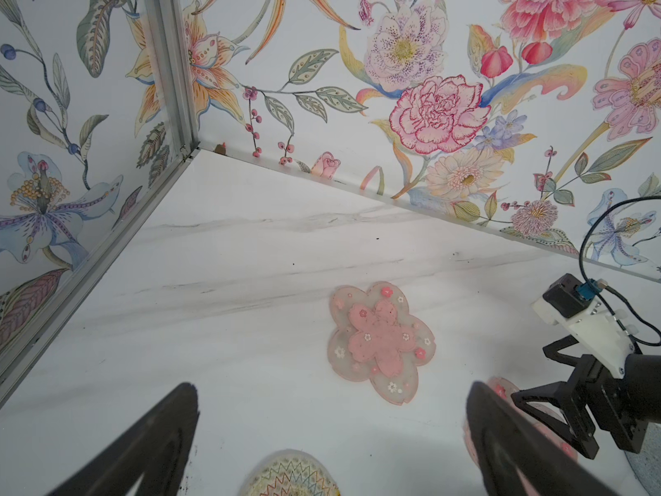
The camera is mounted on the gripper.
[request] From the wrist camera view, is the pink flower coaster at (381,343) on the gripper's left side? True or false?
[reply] false
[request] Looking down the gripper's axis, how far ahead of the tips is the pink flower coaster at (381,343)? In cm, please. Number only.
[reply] 21.3
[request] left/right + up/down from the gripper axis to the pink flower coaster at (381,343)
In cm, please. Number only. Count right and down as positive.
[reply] (6.9, 19.3)
